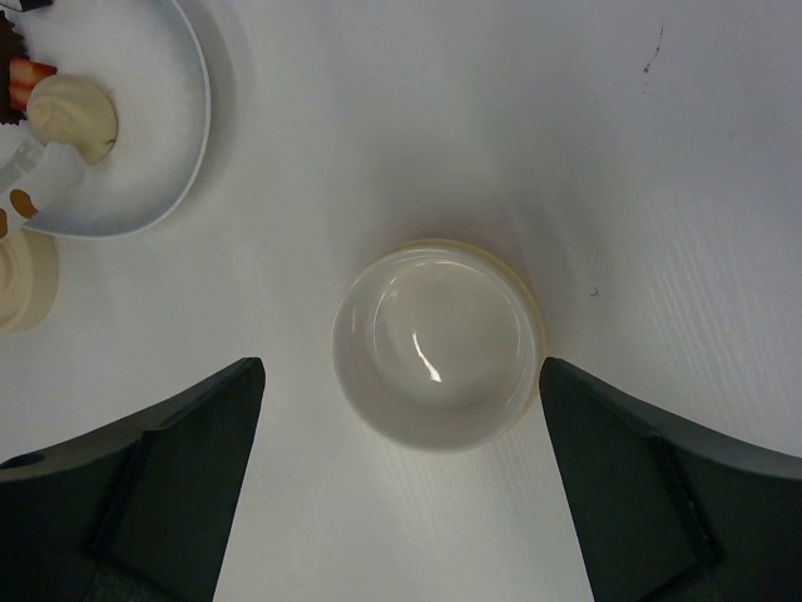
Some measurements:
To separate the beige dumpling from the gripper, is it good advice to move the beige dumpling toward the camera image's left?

yes

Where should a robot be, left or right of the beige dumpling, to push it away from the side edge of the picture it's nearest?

left

